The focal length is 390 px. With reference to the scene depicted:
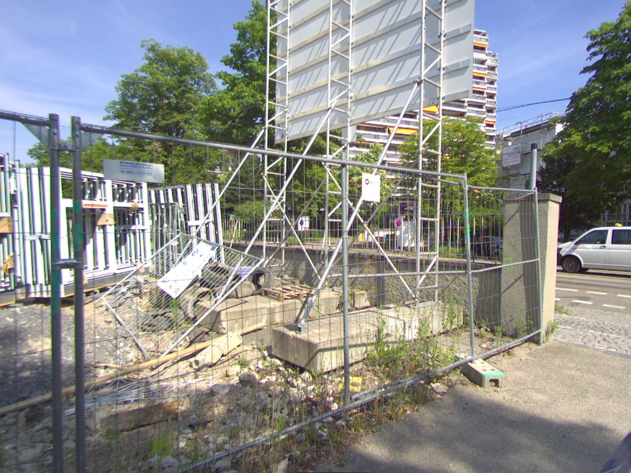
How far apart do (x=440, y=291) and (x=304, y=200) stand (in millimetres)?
34265

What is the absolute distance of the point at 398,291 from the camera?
6983 mm

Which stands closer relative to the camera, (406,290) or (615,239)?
(406,290)

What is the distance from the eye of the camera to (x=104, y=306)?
692cm

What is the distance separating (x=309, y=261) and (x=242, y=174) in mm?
57708

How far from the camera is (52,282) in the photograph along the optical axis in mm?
7348

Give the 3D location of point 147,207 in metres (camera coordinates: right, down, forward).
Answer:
(-4.13, -0.68, 9.85)

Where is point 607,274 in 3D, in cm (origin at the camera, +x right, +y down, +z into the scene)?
(1166, 145, 1510)

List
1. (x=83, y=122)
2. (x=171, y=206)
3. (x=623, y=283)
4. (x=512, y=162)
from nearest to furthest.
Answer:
(x=83, y=122), (x=171, y=206), (x=623, y=283), (x=512, y=162)

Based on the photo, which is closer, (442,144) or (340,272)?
(442,144)

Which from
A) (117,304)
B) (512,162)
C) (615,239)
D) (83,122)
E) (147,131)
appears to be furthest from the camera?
(512,162)

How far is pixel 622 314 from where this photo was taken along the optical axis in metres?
8.01

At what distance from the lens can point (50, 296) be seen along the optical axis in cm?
743

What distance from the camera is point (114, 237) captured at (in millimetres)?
9881

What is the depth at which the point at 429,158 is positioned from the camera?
29004mm

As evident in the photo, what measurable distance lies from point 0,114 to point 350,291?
5565 mm

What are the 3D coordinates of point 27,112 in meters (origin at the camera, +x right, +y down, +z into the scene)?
(-1.31, -0.54, 1.84)

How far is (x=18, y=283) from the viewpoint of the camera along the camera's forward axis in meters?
6.93

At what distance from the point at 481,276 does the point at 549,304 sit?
4117mm

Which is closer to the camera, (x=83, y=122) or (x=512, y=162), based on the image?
(x=83, y=122)

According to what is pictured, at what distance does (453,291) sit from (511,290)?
0.97 meters

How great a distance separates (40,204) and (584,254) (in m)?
18.1

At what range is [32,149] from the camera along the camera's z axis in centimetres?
4845
